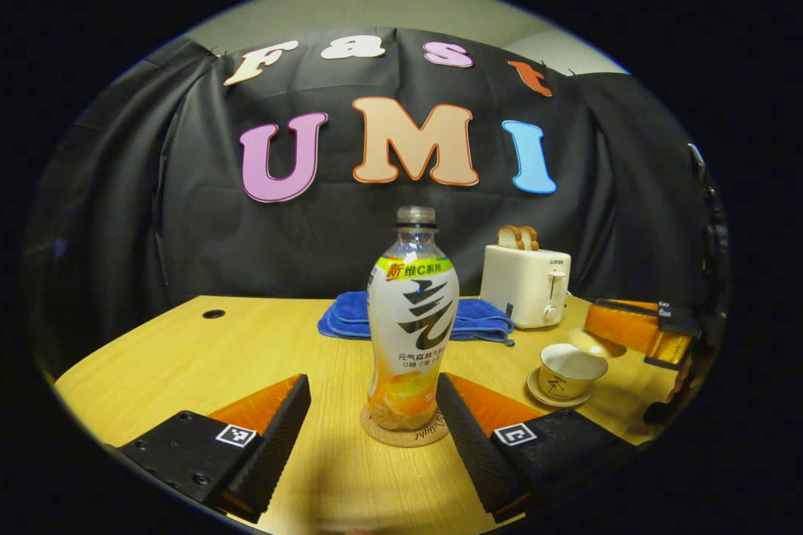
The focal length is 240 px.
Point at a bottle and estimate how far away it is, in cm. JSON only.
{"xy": [413, 280], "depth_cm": 12.6}
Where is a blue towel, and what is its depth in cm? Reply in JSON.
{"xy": [482, 323], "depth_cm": 37.0}
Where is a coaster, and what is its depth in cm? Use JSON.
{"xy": [419, 437], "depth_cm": 15.8}
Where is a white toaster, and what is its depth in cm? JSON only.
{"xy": [522, 275], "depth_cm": 37.1}
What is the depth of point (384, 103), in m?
0.542
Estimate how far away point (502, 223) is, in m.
0.626
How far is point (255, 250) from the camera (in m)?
0.625
